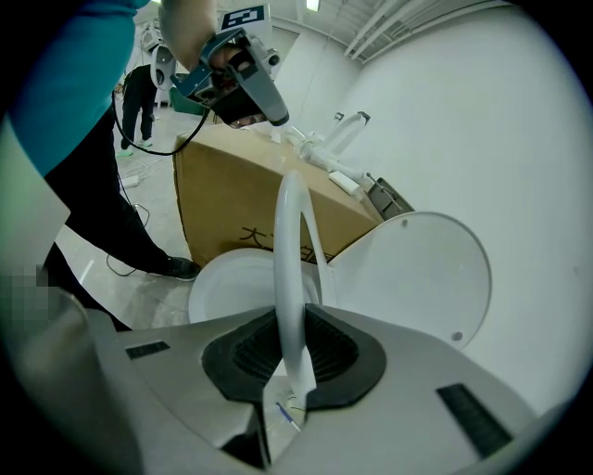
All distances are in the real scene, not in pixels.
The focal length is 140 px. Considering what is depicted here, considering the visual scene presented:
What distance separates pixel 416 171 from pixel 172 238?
54.56 inches

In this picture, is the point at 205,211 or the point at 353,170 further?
the point at 353,170

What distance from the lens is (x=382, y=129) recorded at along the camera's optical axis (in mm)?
855

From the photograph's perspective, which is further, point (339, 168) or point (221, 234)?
point (339, 168)

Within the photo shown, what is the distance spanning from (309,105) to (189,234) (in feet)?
11.709

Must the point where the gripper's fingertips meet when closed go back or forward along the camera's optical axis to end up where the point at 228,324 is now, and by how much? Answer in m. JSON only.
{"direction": "back", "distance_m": 0.037}

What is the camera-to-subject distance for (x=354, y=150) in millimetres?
1190

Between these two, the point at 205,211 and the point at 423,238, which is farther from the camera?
the point at 205,211

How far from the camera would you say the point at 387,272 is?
300 millimetres

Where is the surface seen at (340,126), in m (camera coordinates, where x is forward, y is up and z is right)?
(0.911, 0.849, 0.337)

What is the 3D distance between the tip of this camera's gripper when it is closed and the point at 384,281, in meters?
0.297

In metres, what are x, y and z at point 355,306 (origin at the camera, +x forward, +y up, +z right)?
(0.341, -0.197, 0.158)

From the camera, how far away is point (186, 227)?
0.439 m

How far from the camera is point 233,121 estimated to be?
0.165 m

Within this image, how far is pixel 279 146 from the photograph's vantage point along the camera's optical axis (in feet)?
1.568

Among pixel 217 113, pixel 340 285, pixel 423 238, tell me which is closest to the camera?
pixel 217 113

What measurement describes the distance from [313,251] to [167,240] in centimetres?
85.7

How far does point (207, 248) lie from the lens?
1.674 feet

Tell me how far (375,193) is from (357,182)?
0.118 metres

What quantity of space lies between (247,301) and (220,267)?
0.155 meters

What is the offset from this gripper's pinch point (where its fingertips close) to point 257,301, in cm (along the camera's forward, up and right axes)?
(35.6, -18.9, -13.8)

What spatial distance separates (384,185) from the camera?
54.5cm

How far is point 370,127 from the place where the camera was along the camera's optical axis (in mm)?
1027

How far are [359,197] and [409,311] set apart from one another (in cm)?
41.5

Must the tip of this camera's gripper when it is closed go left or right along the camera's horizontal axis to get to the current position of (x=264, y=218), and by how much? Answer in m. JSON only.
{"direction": "left", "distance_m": 0.088}

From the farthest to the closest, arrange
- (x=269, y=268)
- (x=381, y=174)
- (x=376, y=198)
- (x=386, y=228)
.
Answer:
1. (x=381, y=174)
2. (x=376, y=198)
3. (x=269, y=268)
4. (x=386, y=228)

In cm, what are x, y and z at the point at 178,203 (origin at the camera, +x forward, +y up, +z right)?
(36.7, 10.1, -38.7)
